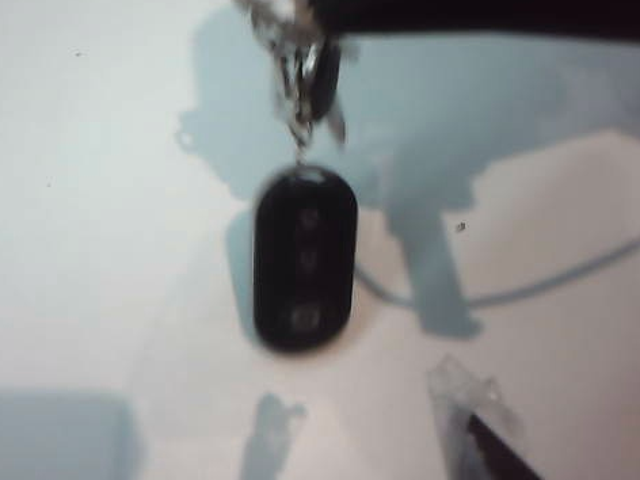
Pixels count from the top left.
the fob seen at (308, 209) less than 20 cm from the end effector fingertips
Answer:
yep
